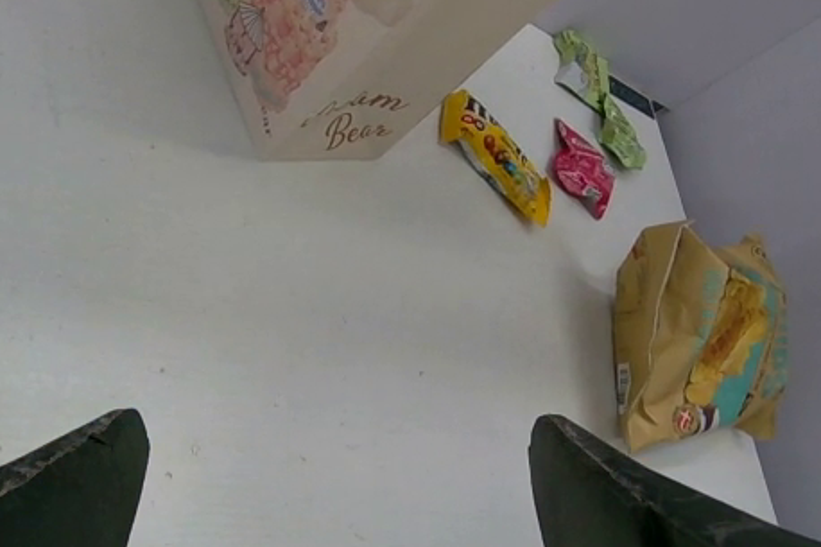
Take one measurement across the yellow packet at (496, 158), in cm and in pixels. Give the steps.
Actual span ≈ 3.8 cm
Edges: (482, 175), (512, 142)
Span in pixels = sqrt((512 - 482)^2 + (175 - 142)^2) = 45 px
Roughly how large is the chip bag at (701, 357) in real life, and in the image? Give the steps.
Actual span ≈ 17.0 cm
Edges: (695, 234), (705, 431)
Span in pixels = sqrt((705 - 695)^2 + (431 - 234)^2) = 197 px
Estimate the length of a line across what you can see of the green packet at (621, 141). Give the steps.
Actual span ≈ 7.1 cm
Edges: (604, 115), (639, 167)
Span in pixels = sqrt((639 - 604)^2 + (167 - 115)^2) = 63 px
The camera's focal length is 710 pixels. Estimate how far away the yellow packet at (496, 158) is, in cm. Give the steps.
Depth = focal length * actual span / span in pixels = 710 * 3.8 / 45 = 60.0 cm
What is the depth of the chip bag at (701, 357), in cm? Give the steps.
Depth = focal length * actual span / span in pixels = 710 * 17.0 / 197 = 61.3 cm
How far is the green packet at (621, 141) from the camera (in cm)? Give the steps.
Depth = focal length * actual span / span in pixels = 710 * 7.1 / 63 = 80.0 cm
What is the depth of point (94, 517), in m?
0.123
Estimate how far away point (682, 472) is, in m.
0.649
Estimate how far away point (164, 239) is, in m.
0.398
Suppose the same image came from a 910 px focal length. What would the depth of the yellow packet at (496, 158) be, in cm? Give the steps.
Depth = focal length * actual span / span in pixels = 910 * 3.8 / 45 = 76.8 cm
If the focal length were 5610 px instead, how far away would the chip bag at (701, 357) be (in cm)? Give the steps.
Depth = focal length * actual span / span in pixels = 5610 * 17.0 / 197 = 484.1 cm
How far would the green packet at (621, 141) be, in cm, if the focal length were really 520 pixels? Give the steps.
Depth = focal length * actual span / span in pixels = 520 * 7.1 / 63 = 58.6 cm
